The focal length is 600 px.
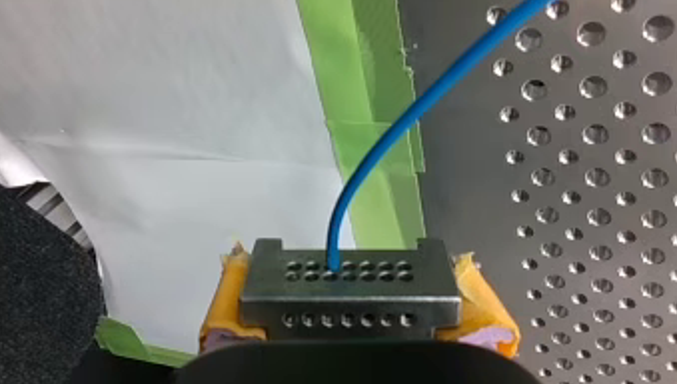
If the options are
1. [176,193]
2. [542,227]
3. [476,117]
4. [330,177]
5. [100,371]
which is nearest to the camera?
[476,117]

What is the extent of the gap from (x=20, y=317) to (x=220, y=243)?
174mm

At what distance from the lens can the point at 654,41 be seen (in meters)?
0.197

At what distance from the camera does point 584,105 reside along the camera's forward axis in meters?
0.220

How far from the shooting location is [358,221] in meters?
0.304

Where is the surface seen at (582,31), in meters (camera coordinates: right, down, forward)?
(0.082, -0.054, 0.204)

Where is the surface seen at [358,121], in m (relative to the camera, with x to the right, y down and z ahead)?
(0.009, -0.031, 0.264)

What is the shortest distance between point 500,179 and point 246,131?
12.6 centimetres

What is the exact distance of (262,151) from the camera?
0.305 metres

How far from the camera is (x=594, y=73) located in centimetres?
21.1

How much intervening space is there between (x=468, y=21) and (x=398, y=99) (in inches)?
1.78

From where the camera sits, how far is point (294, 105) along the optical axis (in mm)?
275

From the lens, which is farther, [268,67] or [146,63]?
[146,63]

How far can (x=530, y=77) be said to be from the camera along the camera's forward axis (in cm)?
22.0

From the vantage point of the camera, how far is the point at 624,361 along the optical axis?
29.7 centimetres

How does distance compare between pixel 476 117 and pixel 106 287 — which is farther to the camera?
pixel 106 287

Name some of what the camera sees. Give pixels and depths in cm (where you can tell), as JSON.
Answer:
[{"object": "thin blue cable", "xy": [432, 87]}, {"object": "table", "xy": [612, 185], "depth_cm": 23.6}]

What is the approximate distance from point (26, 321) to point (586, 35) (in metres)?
0.411
